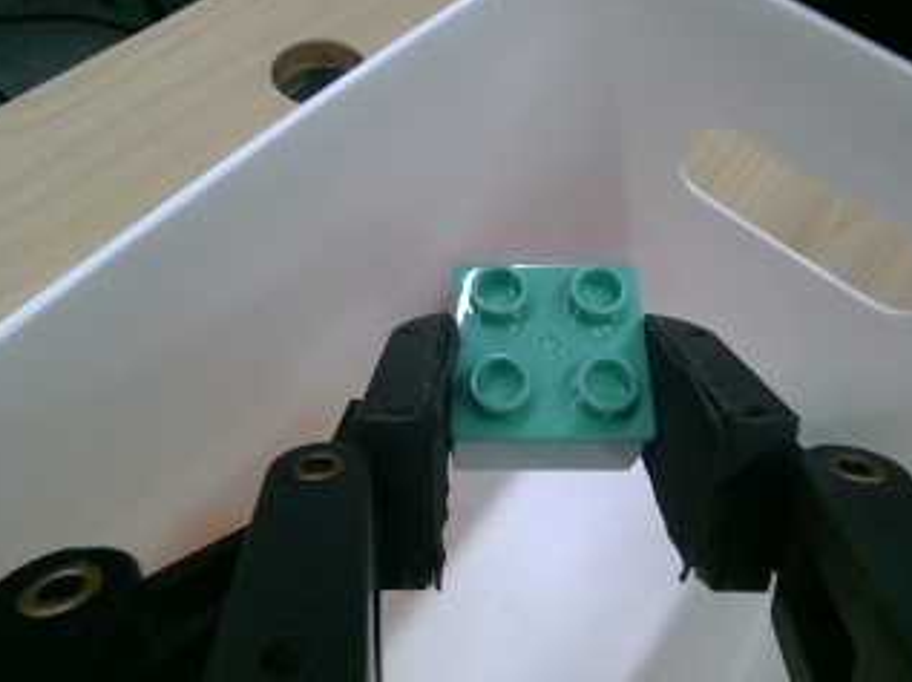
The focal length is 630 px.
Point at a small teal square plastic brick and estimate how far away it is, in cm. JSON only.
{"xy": [550, 387], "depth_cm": 8.8}
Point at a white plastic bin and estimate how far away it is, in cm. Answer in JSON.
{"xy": [93, 433], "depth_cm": 11.6}
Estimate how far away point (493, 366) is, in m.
0.09
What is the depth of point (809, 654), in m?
0.06
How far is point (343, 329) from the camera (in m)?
0.18
